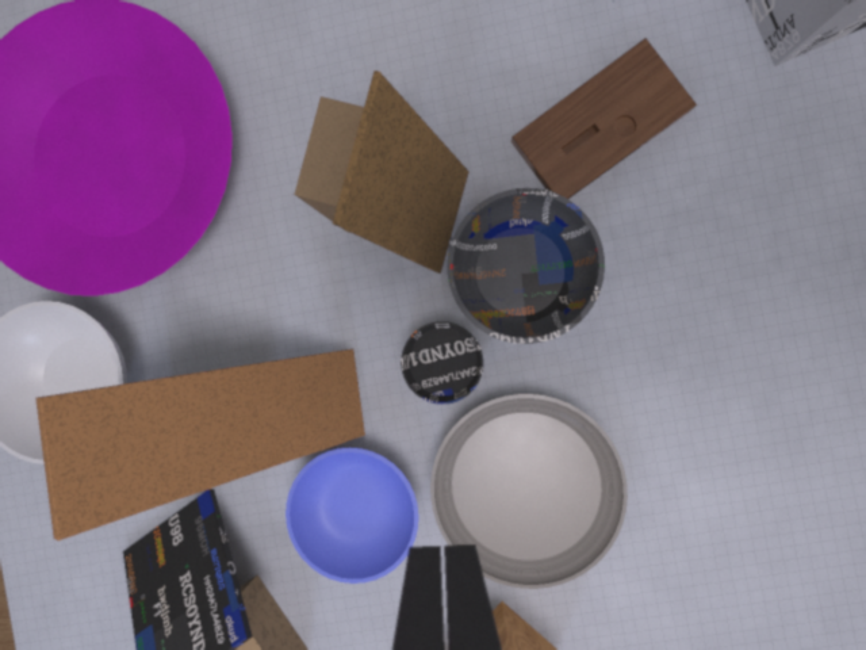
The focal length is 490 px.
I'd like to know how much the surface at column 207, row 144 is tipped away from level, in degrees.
25 degrees
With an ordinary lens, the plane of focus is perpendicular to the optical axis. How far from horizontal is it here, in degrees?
5 degrees
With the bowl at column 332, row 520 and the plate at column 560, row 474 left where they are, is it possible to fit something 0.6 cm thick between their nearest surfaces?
yes
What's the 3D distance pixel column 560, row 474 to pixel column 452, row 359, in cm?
11.0 cm
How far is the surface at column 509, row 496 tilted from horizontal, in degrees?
0 degrees
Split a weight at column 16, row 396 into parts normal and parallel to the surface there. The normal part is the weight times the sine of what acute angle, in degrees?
41 degrees
